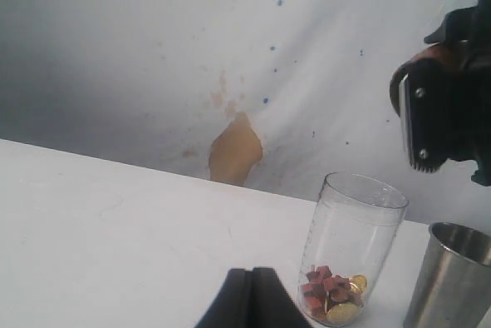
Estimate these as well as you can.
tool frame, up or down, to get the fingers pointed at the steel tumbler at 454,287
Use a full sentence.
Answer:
In the end effector's frame, the vertical direction toward the steel tumbler at 454,287 is down.
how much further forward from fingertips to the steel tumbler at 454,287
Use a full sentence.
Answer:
The steel tumbler at 454,287 lies ahead of the gripper tips, along the gripper axis, by 9.3 in.
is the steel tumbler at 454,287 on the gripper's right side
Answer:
Yes
